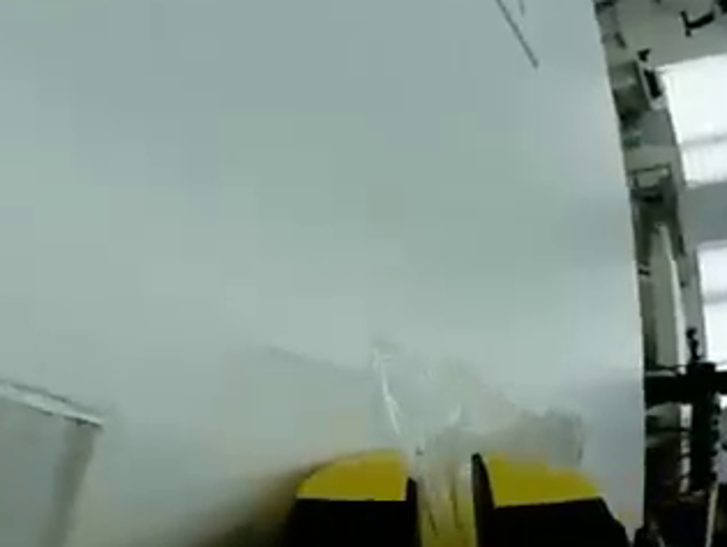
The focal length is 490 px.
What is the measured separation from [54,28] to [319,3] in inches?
3.26

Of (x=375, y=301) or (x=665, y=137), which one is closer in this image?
(x=375, y=301)

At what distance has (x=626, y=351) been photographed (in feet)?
1.597

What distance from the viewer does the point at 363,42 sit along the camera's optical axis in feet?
0.475

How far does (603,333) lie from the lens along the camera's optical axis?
38.4cm

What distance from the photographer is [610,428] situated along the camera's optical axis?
0.379 metres

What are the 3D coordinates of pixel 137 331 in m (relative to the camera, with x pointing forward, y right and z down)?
(0.081, -0.041, 0.011)

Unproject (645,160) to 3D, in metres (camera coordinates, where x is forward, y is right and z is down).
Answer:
(4.197, 2.782, -1.102)

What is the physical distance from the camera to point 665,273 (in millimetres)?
1719

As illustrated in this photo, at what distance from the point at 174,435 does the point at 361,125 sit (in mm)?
99

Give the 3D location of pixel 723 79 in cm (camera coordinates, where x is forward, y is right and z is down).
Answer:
(387.0, 378.6, -203.4)

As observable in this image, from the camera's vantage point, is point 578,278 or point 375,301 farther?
point 578,278

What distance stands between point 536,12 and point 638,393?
0.466 meters

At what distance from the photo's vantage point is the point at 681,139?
13.389 feet

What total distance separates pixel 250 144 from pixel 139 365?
54 mm

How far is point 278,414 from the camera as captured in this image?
0.341ft

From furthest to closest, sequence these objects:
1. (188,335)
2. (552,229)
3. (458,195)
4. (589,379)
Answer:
1. (589,379)
2. (552,229)
3. (458,195)
4. (188,335)

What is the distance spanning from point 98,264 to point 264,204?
43mm

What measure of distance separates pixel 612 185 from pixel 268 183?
21.68 inches

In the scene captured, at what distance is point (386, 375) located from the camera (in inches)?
5.39

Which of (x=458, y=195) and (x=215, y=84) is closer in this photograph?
(x=215, y=84)

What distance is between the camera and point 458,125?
0.640 ft

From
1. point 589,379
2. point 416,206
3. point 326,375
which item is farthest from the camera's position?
point 589,379
